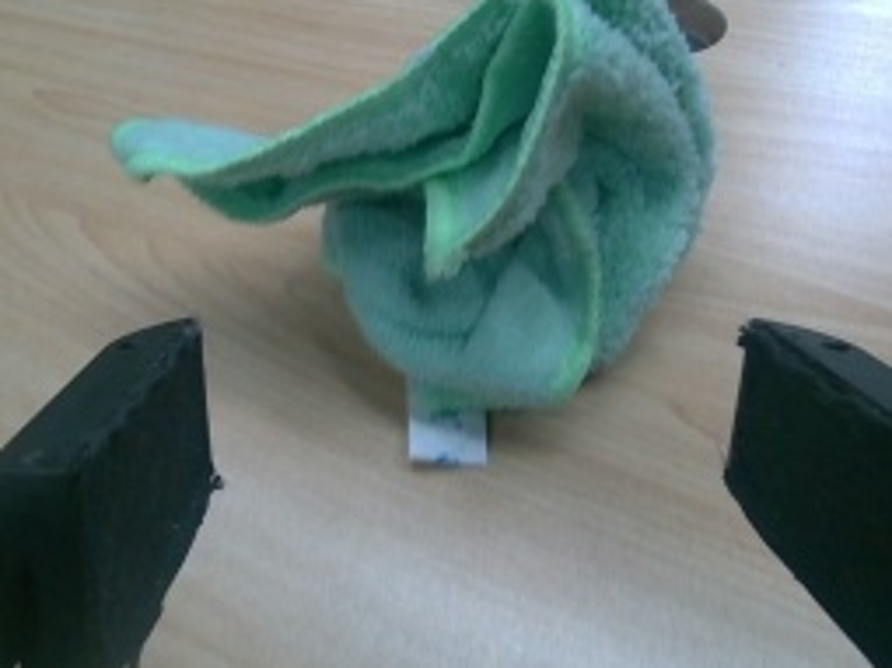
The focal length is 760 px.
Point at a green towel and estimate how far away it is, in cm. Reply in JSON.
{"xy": [512, 173], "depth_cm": 16.0}
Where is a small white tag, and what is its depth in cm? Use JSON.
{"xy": [449, 431], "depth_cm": 19.9}
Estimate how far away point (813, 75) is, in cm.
28.3
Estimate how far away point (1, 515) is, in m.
0.066
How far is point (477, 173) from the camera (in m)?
0.169
